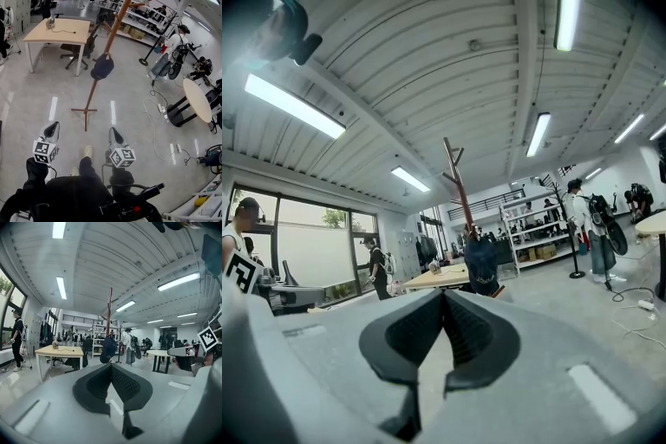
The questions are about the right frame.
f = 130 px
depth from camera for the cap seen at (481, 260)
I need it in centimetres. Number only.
46.8
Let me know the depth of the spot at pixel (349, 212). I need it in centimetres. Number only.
288.2
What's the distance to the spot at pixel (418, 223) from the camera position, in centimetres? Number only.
496.4
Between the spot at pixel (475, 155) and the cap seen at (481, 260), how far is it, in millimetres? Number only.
2734
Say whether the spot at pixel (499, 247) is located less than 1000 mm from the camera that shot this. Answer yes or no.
no
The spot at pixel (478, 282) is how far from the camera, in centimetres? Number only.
50.5
